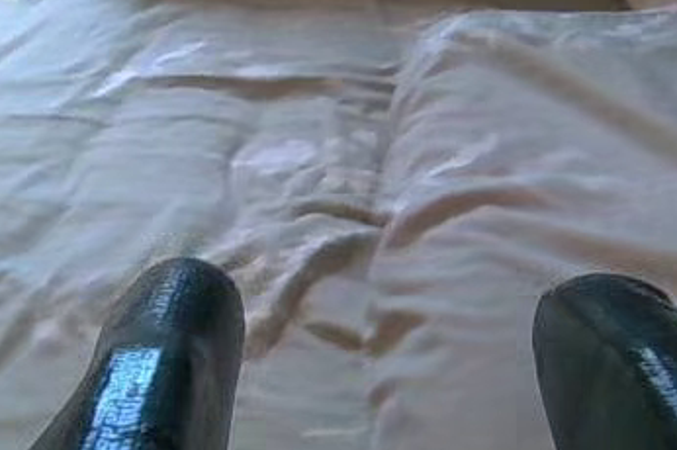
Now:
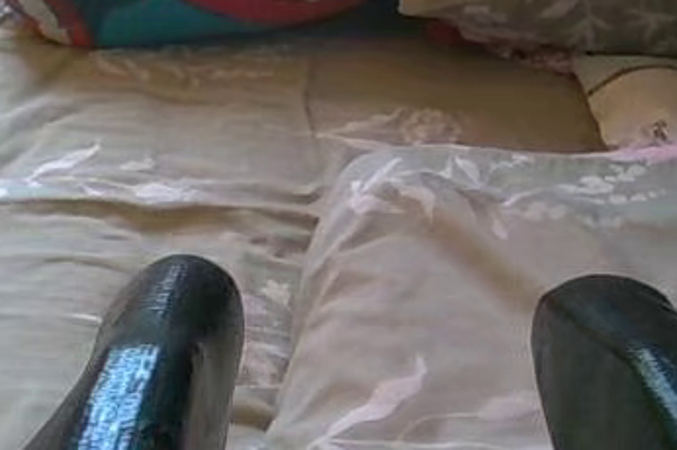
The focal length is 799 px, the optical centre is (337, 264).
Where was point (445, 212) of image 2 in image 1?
[506, 42]
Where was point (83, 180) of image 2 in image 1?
[197, 65]
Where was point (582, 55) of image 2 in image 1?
out of view
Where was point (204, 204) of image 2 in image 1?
[300, 76]
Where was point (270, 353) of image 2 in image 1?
[366, 175]
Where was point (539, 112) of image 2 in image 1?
[581, 6]
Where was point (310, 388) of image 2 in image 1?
[406, 161]
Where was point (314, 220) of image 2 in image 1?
[392, 87]
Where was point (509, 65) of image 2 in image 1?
out of view
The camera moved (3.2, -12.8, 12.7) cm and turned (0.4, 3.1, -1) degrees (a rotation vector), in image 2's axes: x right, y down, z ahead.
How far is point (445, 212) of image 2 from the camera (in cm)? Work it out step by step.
Same point in image 1: (506, 42)
Lens distortion: small
Without the rotation = (506, 42) rotated by (-0.4, -3.1, 1) degrees = (465, 53)
Shift in y = 53 − 212 = -159 px
Pixels from centre = 53 − 264 = -211 px
Depth = (focal length × move down − pixels from centre × move ahead) ÷ shift = (799 × (-12.8) − (-211) × 12.7) ÷ (-159) = (-10227.2 − (-2679.7)) ÷ (-159) = -7547.5 ÷ (-159) = 47.5 cm
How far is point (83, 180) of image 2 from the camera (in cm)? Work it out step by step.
Same point in image 1: (197, 65)
Lens distortion: small
Without the rotation = (197, 65) rotated by (-0.4, -3.1, 1) degrees = (156, 66)
Shift in y = 66 − 180 = -114 px
Pixels from centre = 66 − 264 = -198 px
Depth = (focal length × move down − pixels from centre × move ahead) ÷ shift = (799 × (-12.8) − (-198) × 12.7) ÷ (-114) = (-10227.2 − (-2514.6)) ÷ (-114) = -7712.6 ÷ (-114) = 67.7 cm
